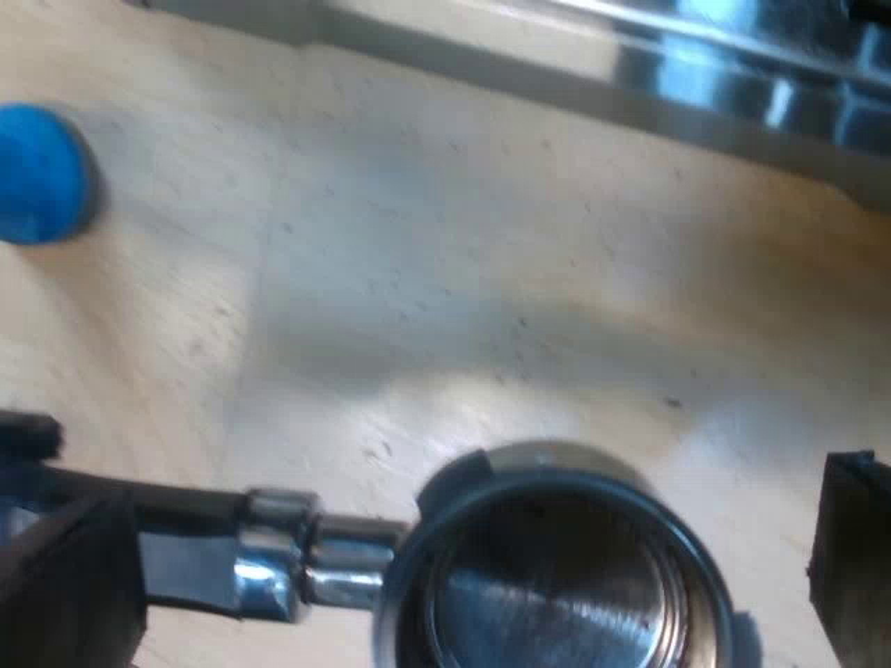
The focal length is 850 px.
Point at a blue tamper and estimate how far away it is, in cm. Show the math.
Position in the image: (36, 174)
Edges: (50, 110), (50, 242)
Size in the image = 242 - 110 = 132 px
Actual size ≈ 4.7 cm
Depth = focal length × actual size / size in the image = 850 × 4.7 / 132 = 30.3 cm
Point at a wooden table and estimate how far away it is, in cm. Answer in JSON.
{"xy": [446, 277], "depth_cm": 27.8}
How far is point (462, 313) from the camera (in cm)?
27.8
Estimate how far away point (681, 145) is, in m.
0.253
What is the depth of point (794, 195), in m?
0.246
